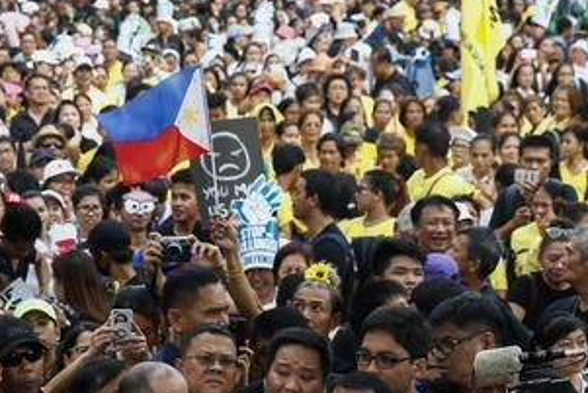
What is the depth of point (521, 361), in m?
6.117
